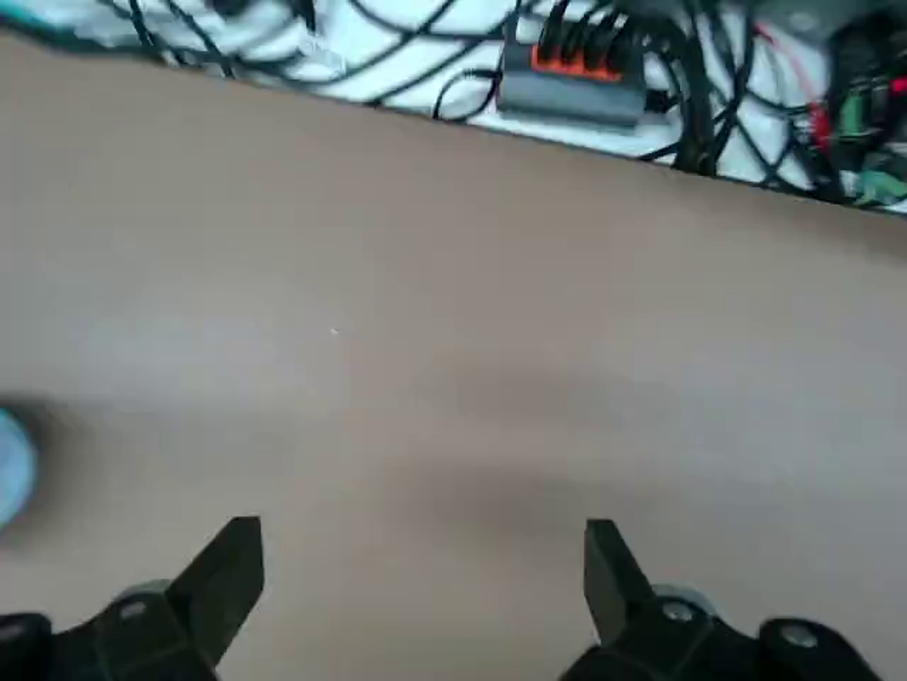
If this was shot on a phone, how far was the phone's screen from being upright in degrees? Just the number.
85
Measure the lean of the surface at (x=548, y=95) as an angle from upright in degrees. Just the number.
83
